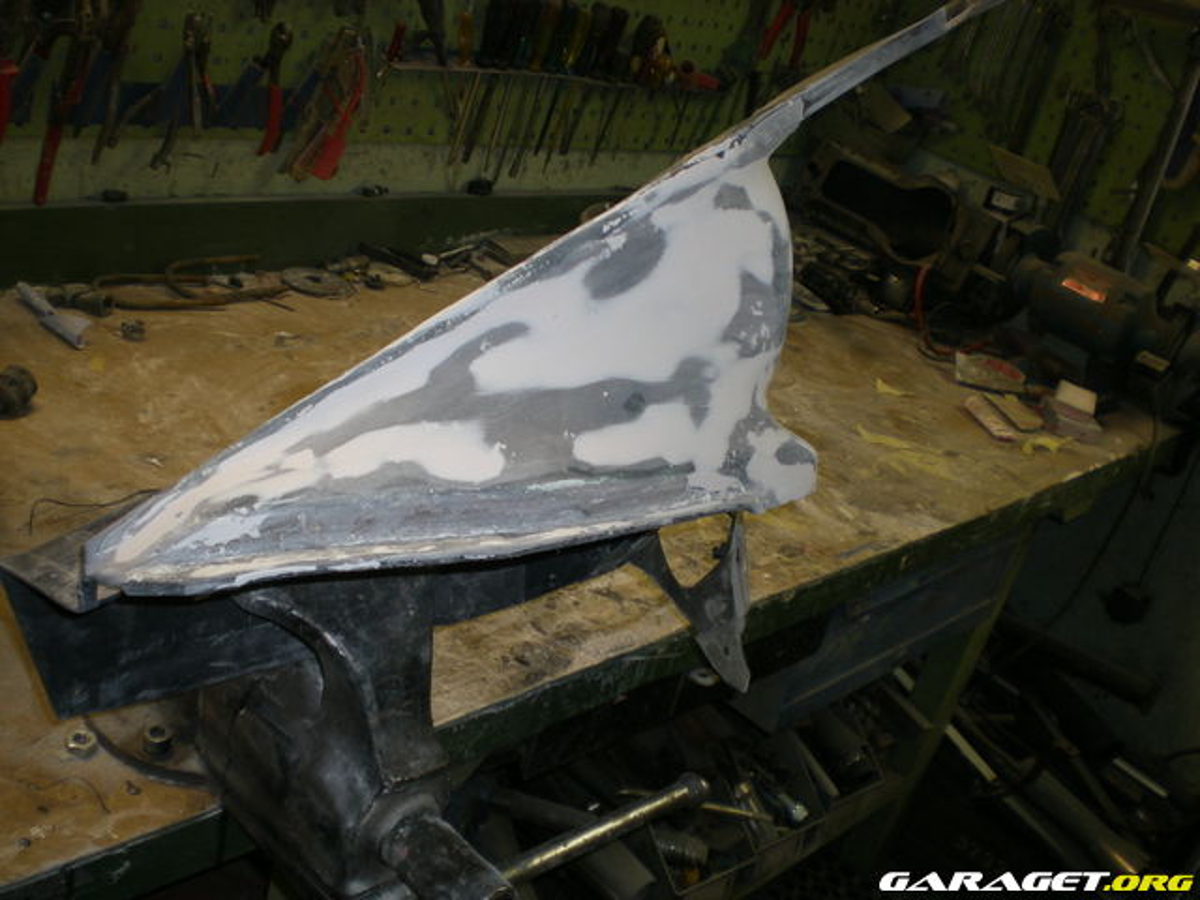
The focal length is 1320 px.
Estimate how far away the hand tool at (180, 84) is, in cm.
148.5
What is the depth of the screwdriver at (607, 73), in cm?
194.5
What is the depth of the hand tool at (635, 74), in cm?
197.9
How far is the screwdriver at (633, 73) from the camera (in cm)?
197.9
